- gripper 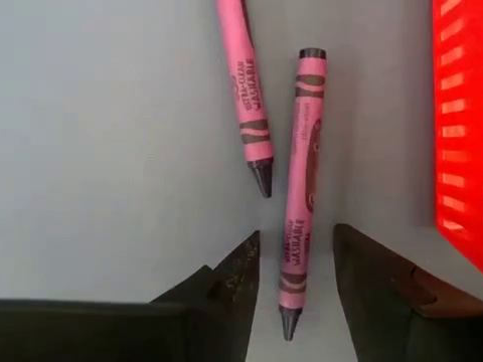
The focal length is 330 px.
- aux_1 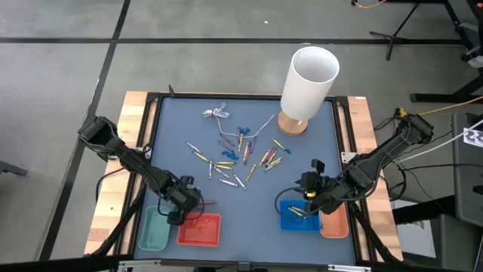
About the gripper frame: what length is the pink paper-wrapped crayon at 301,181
0.091 m
